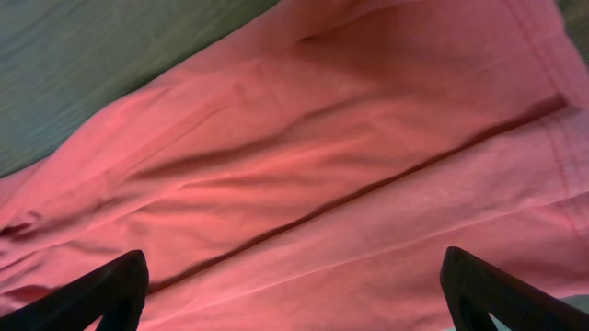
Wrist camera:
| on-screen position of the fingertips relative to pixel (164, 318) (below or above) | Above |
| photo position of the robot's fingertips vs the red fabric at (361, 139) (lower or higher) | Lower |
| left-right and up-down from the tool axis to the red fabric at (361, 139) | Right 4.8 cm, up 0.0 cm |
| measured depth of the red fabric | 20.9 cm |
